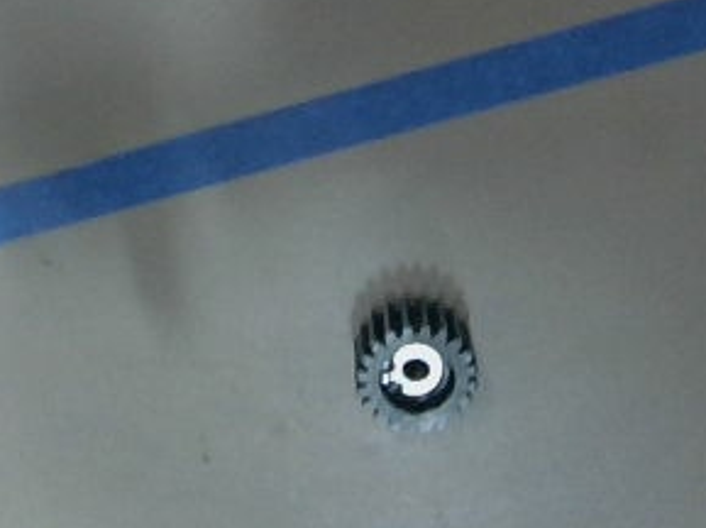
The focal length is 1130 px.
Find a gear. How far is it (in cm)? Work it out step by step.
Location: (416, 367)
Endpoints: (412, 296), (420, 430)
Apparent size = √((420 - 412)² + (430 - 296)²) = 134 px
Actual size ≈ 2.4 cm
Distance from the camera = focal length × actual size / apparent size = 1130 × 2.4 / 134 = 20.2 cm
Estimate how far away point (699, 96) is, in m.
0.192
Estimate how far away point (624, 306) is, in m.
0.205
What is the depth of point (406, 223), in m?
0.199
